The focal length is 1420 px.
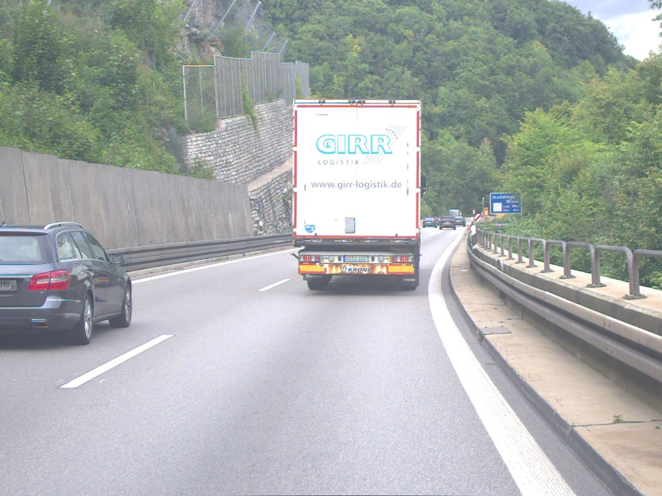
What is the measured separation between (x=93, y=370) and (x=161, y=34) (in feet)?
176

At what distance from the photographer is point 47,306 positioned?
15297 millimetres

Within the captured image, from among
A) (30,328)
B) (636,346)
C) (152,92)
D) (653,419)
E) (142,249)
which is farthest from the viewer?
(152,92)

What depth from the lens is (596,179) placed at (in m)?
64.1

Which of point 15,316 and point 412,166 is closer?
point 15,316

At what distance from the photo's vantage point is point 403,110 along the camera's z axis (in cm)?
2727

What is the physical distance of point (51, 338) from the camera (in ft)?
51.5

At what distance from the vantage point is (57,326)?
15334mm

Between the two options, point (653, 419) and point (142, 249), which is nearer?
point (653, 419)

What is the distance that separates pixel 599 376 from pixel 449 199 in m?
14.9

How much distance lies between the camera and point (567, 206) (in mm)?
64154

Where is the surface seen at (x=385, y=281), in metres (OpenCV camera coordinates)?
(1.13, 0.68, 29.24)

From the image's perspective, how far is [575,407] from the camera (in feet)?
34.9

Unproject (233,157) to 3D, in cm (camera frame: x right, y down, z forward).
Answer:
(-452, -421, 6615)

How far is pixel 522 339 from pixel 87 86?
1486 inches

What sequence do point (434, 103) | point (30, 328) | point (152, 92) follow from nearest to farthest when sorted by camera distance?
1. point (30, 328)
2. point (434, 103)
3. point (152, 92)

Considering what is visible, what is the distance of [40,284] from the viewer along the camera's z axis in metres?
15.2

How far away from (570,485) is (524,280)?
12.9 metres

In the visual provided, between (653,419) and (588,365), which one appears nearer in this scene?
(653,419)

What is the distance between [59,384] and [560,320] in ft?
16.9

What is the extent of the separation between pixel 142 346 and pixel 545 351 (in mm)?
4964

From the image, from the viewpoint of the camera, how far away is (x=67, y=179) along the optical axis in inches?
1328

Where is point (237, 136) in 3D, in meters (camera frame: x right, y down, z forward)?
(-4.43, -5.26, 67.32)
